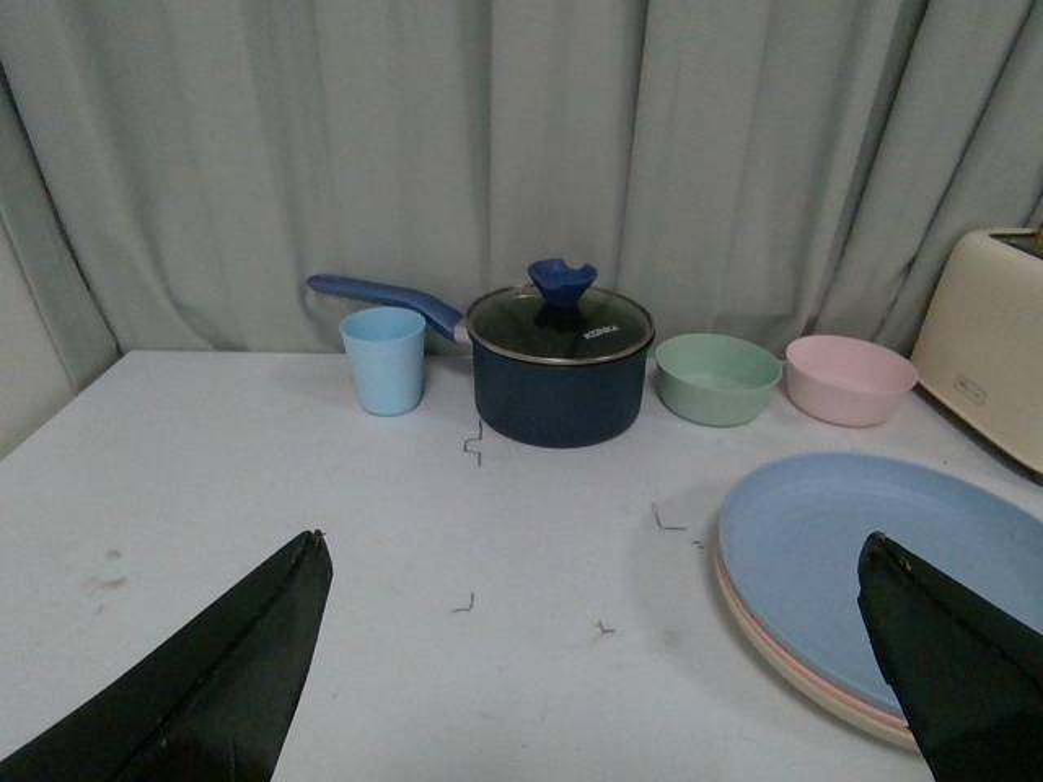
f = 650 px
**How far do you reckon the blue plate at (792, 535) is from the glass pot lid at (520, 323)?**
0.275m.

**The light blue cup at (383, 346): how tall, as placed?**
0.085m.

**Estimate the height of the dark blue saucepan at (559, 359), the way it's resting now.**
0.136m.

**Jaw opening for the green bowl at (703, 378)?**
0.110m.

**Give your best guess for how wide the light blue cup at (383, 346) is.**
0.065m.

